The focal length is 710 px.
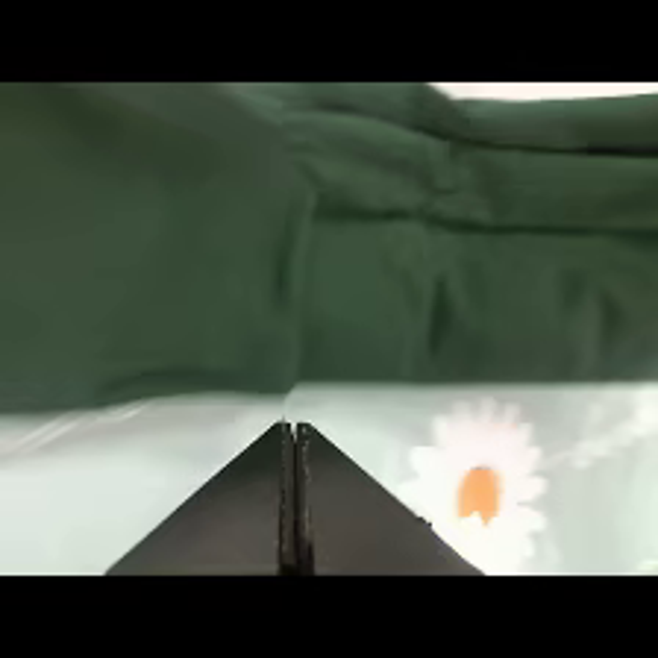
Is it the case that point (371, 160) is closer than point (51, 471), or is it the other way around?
point (51, 471)

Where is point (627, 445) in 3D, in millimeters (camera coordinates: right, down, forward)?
(226, 74, 497)

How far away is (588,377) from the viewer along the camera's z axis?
46.9 centimetres

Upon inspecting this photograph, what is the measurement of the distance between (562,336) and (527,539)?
0.13m

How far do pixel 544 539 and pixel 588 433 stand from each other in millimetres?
79

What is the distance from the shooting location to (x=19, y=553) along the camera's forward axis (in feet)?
0.89

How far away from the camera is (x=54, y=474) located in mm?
279

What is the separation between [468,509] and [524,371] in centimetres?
9.2

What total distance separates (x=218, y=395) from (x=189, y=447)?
0.088 ft

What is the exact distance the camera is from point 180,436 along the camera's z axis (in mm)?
309

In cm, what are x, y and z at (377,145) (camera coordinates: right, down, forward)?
(3.6, -10.0, 36.2)

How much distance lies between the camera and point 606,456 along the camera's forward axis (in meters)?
0.48

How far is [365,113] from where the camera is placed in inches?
14.16

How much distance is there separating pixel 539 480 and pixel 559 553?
0.05 m

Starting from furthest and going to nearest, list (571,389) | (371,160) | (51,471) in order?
(571,389), (371,160), (51,471)

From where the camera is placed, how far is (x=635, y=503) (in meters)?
0.50

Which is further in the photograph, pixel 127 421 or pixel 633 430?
pixel 633 430

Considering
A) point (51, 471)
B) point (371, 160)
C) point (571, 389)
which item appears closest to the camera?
point (51, 471)

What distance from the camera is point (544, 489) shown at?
1.467 feet

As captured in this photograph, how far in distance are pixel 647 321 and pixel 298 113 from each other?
0.29 m

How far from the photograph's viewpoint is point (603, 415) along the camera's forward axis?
481 mm

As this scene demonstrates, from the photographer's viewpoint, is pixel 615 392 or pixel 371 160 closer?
pixel 371 160

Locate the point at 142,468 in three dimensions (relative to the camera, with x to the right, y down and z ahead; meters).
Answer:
(-0.069, 0.054, 0.299)
